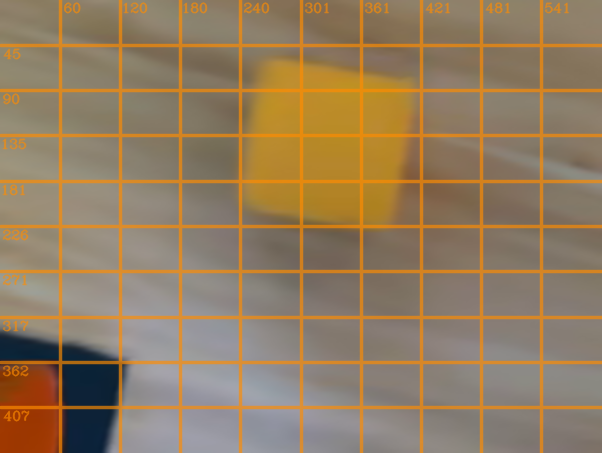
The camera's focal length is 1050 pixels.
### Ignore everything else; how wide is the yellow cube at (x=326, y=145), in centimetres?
~4.1 cm

